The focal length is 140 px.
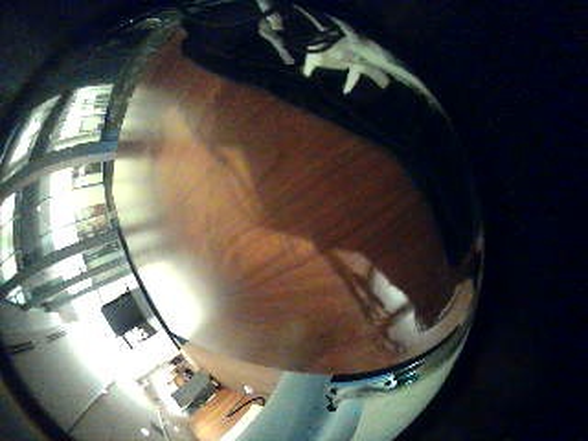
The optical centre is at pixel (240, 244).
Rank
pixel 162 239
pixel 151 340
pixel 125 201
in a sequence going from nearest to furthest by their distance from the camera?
pixel 162 239 < pixel 125 201 < pixel 151 340

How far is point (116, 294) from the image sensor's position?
3.25 meters

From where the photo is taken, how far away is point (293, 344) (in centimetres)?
9.8

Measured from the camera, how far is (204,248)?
0.13 meters

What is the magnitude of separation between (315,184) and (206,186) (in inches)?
3.05

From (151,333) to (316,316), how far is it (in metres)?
7.32

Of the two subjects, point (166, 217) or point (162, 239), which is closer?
point (166, 217)

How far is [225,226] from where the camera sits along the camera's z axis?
0.338ft

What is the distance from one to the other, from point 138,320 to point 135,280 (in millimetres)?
4477

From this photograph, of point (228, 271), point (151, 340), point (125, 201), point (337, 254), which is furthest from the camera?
point (151, 340)

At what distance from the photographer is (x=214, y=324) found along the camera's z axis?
0.17 m

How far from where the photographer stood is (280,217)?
0.08 meters

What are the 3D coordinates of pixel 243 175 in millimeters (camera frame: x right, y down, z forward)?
(3, -43, 81)

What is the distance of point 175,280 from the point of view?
0.648ft

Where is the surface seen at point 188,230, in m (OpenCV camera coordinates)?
(-0.052, -0.014, 0.134)

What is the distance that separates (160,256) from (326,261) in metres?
0.23

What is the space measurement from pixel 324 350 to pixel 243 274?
3.63 inches

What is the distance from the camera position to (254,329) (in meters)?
0.12

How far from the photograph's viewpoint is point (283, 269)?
0.08 meters

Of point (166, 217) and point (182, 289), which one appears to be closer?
point (166, 217)

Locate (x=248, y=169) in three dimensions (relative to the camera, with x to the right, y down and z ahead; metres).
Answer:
(0.006, -0.046, 0.077)

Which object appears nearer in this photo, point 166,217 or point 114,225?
point 166,217

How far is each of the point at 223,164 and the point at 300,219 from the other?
6.3cm
